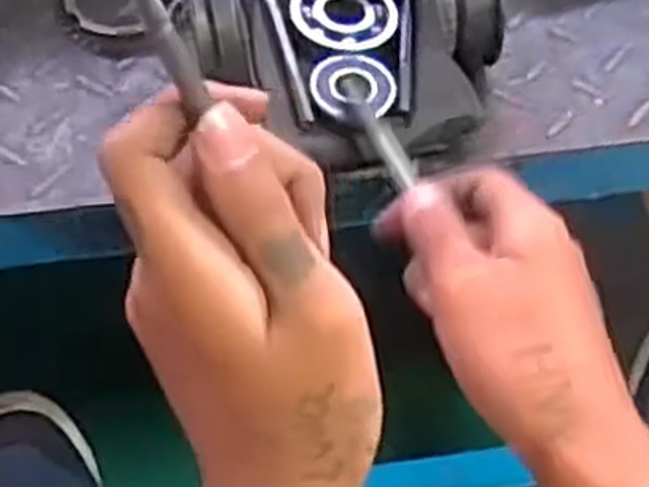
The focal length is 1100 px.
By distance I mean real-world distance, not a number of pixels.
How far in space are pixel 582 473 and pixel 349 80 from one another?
21.3 cm

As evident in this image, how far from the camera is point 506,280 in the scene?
16.06 inches

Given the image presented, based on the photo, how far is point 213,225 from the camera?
32.5 centimetres

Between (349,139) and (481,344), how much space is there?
5.61 inches

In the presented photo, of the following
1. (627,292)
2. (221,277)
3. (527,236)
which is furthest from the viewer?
(627,292)

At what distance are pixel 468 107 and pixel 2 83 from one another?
0.753 feet

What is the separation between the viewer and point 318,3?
1.728ft

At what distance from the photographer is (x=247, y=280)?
0.321 metres

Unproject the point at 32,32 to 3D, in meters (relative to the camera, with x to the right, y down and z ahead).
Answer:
(-0.148, -0.107, 0.563)

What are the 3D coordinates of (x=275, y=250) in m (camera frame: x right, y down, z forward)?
(-0.014, 0.002, 0.323)

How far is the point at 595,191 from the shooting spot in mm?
533

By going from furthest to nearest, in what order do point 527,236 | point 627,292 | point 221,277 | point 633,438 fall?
point 627,292, point 527,236, point 633,438, point 221,277

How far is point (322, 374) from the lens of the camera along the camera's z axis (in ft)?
1.072

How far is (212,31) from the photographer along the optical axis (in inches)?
19.00

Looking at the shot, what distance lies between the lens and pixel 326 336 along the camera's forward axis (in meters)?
0.327

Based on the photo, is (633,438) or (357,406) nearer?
(357,406)

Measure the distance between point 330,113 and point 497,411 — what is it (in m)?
0.172

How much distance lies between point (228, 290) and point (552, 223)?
16.2 centimetres

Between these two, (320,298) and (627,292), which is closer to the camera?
(320,298)

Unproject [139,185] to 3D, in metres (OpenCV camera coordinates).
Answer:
(-0.053, -0.017, 0.319)

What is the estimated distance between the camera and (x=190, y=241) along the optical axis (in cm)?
31.9

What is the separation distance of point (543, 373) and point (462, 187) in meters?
0.103

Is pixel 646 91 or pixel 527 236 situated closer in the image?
pixel 527 236
